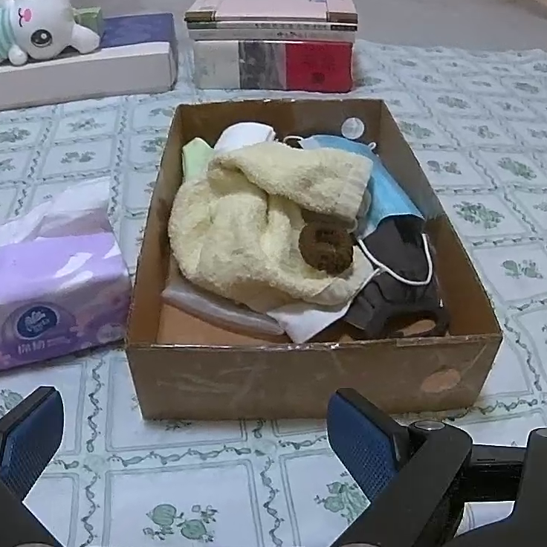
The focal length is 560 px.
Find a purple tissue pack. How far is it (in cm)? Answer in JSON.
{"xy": [30, 288], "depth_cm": 33.1}
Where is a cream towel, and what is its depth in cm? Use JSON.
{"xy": [235, 221], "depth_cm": 38.1}
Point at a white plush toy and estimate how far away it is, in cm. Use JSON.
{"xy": [25, 27], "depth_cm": 68.5}
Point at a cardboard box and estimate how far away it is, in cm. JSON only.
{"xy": [190, 369], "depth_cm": 29.4}
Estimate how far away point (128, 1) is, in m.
1.243
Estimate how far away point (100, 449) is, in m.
0.310
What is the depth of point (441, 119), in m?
0.638
